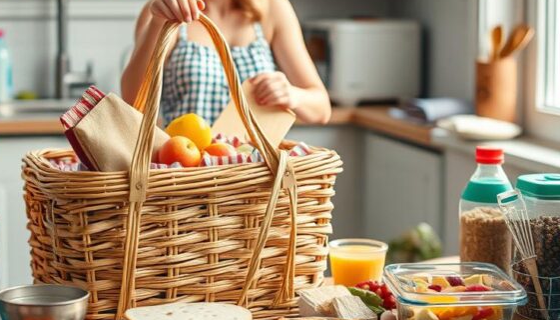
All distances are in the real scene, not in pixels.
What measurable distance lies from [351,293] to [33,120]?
2.05 metres

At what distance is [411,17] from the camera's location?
4257 mm

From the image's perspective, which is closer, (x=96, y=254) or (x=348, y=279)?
(x=96, y=254)

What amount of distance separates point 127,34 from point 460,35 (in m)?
1.34

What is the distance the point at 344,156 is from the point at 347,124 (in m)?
0.12

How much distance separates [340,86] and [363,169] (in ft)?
1.05

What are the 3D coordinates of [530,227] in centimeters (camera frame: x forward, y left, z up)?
(162, -37, -10)

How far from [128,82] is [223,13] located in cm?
35

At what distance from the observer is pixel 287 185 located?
60.5 inches

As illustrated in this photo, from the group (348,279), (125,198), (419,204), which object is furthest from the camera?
(419,204)

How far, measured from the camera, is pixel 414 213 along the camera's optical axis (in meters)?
3.57

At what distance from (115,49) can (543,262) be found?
9.52ft

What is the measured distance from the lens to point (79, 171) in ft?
4.80

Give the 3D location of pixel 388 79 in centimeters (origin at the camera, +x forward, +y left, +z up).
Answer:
(404, -41, 31)

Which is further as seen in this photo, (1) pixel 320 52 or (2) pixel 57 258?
(1) pixel 320 52

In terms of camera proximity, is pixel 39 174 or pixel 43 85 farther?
pixel 43 85

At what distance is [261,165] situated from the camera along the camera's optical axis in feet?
5.01

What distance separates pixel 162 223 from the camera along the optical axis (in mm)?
1471

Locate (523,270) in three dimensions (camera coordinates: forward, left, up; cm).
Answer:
(162, -36, -16)

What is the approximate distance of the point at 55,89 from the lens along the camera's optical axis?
13.7ft

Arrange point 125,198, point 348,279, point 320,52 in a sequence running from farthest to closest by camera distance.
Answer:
point 320,52
point 348,279
point 125,198

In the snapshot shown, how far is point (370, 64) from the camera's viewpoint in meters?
4.01

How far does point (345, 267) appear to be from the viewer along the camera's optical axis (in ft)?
5.90
